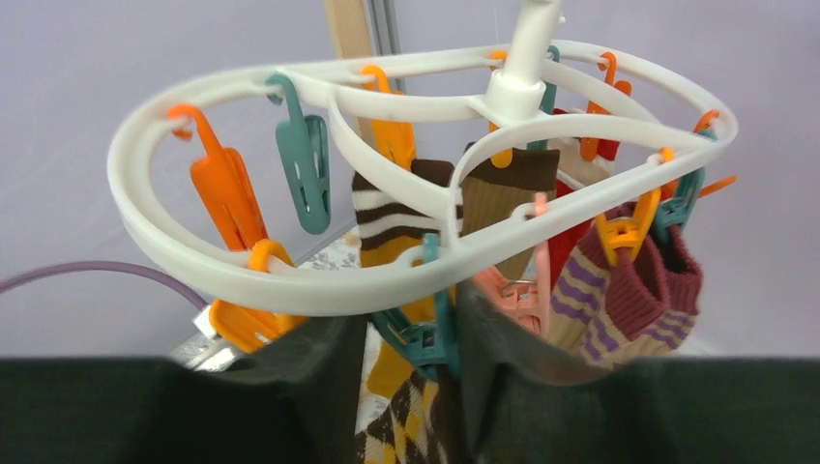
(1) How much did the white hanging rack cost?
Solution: The photo can't show that.
(2) Please report the left/right offset of the teal clip seen at (430, 333) from the gripper. In centimeters, please.
Solution: 0.6 cm to the right
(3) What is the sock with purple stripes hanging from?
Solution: A clip on the white rack.
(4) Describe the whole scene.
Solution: A white plastic oval drying rack with orange, teal and pink clips hangs in front of a pale wall. Several patterned socks are clipped to it, while some of the clips are empty. Dark, blurry gripper parts show along the bottom of the view, and a purplish cable is on the left.
